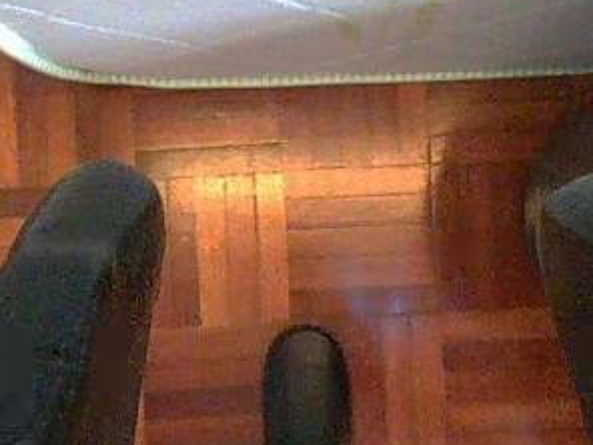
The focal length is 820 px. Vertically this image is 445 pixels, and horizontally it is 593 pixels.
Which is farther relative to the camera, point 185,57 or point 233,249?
point 233,249

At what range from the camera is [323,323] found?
0.671 metres

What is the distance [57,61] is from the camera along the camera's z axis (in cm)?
57.1

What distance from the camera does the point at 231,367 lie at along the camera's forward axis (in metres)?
0.670

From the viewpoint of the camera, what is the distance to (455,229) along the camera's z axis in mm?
669

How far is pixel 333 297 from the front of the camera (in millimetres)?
671

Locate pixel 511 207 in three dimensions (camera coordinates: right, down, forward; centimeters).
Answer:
(17.6, -1.3, 66.8)

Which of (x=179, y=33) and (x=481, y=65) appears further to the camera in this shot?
(x=481, y=65)

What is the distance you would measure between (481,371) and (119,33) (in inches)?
15.61

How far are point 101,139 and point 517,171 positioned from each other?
344 mm

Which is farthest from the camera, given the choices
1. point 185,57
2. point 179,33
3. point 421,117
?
point 421,117

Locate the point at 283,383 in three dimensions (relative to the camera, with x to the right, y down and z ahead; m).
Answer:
(-0.011, 0.126, 0.647)

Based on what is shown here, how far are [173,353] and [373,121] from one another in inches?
9.87

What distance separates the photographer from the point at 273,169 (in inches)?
26.26

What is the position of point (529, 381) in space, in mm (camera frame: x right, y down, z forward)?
(191, 130, 674)

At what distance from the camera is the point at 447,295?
0.671 meters

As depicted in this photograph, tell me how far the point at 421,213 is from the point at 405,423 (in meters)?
0.172

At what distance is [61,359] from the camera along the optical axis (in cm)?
6.4

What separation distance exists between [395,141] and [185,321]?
0.744 feet

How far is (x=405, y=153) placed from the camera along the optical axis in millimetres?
667

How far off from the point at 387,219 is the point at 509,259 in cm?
10.6

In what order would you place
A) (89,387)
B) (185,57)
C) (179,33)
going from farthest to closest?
(185,57) > (179,33) > (89,387)

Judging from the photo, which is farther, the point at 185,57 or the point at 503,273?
the point at 503,273
